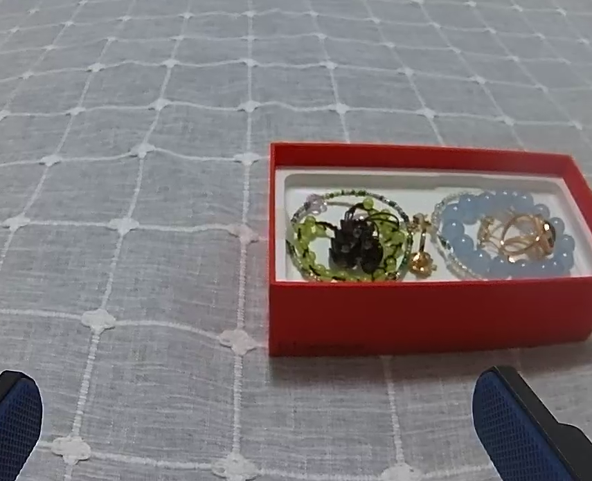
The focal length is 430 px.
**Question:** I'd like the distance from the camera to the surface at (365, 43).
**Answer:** 49.1 cm

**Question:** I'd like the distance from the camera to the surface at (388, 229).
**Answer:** 24.9 cm

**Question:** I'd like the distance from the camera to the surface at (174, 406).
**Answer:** 21.7 cm

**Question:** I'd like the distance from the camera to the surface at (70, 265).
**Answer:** 27.0 cm

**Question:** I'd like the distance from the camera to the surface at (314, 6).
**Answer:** 56.3 cm

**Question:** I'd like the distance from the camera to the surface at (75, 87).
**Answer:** 41.1 cm

